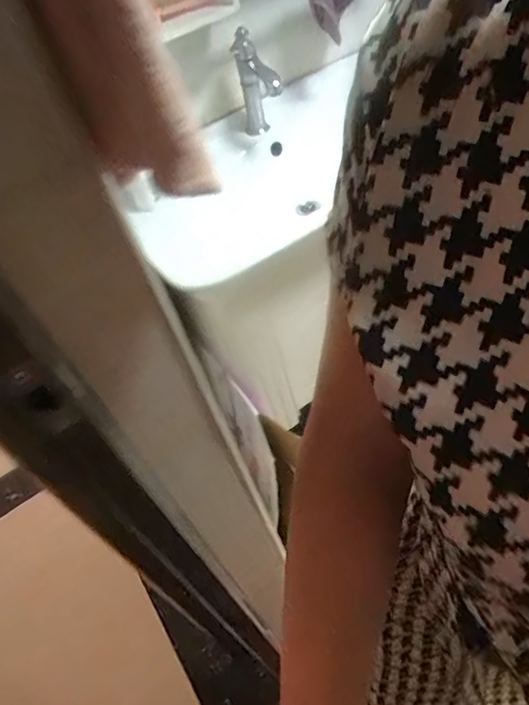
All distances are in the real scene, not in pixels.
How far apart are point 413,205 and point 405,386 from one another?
71mm

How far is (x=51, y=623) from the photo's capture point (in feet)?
4.131

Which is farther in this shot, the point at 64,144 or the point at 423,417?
the point at 64,144

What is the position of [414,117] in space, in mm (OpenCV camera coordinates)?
(56, -88, 186)

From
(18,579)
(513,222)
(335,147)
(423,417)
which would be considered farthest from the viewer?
(18,579)

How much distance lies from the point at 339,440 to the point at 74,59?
0.932 feet

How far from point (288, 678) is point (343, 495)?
0.382 feet

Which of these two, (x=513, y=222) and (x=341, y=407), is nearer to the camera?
(x=513, y=222)

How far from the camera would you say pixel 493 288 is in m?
0.188

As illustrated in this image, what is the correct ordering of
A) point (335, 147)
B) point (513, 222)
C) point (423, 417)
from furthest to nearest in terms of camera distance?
point (335, 147)
point (423, 417)
point (513, 222)

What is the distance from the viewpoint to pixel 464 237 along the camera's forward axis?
18.9cm

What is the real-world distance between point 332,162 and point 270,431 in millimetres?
613

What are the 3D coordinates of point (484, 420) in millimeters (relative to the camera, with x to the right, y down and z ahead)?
(84, 26, 191)

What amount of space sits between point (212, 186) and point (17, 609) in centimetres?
135.4

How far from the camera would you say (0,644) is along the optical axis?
3.967ft

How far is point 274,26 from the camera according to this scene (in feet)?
3.136

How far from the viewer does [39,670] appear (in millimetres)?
1200

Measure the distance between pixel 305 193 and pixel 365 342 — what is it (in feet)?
3.114

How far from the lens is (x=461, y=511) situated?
201 millimetres

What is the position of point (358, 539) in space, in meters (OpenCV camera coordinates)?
(0.063, 0.125, 0.334)

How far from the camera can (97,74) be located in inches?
13.10

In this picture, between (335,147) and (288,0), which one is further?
(335,147)

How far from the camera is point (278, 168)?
1.065 metres
